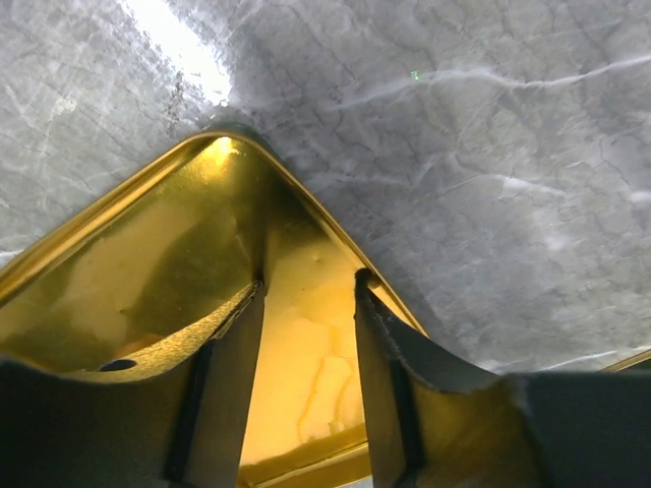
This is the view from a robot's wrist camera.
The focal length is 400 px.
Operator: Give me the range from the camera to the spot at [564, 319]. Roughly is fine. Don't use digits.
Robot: sixteen centimetres
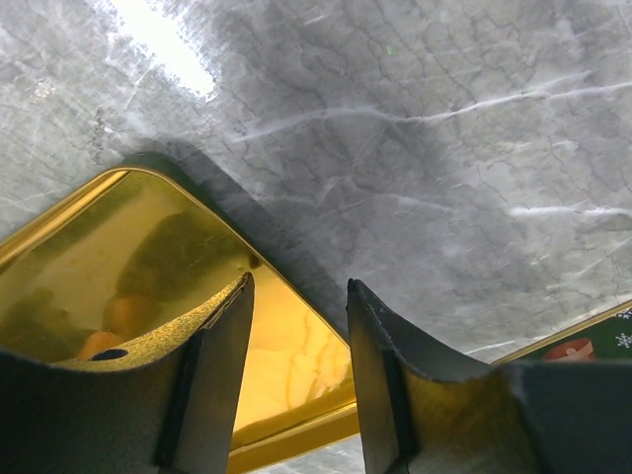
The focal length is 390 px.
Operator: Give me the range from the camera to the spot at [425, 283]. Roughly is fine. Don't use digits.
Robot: sixteen centimetres
